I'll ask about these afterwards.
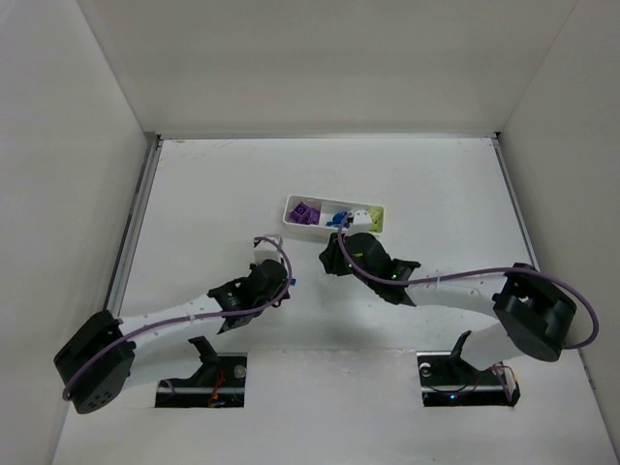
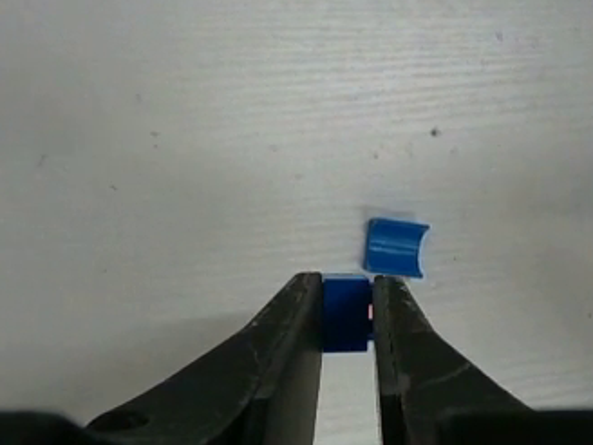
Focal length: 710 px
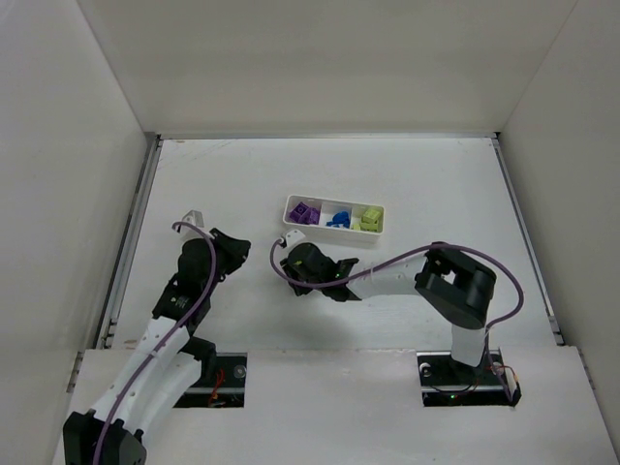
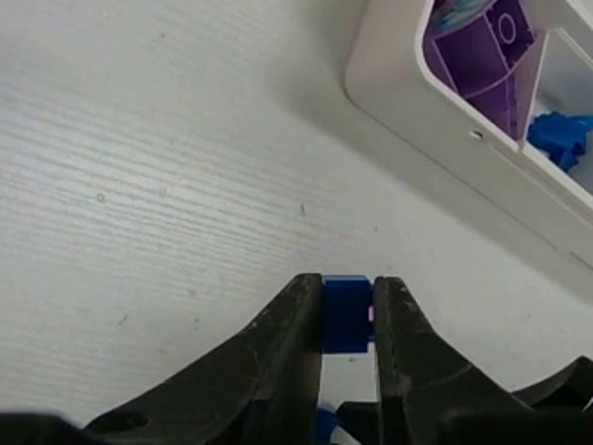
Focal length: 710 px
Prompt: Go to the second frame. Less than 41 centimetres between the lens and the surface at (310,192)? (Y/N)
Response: Y

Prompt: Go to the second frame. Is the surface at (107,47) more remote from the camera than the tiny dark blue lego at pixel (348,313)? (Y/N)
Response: Y

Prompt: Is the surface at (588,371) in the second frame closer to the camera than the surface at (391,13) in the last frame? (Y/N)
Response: Y

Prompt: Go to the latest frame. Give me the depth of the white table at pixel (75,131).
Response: 26.2 centimetres

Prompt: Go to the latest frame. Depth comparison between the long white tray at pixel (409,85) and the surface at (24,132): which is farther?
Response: the long white tray at pixel (409,85)

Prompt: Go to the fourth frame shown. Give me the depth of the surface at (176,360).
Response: 27.8 centimetres

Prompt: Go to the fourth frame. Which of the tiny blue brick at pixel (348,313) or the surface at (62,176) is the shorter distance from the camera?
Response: the tiny blue brick at pixel (348,313)

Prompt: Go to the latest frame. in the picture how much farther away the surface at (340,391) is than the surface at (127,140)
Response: 4.9 centimetres

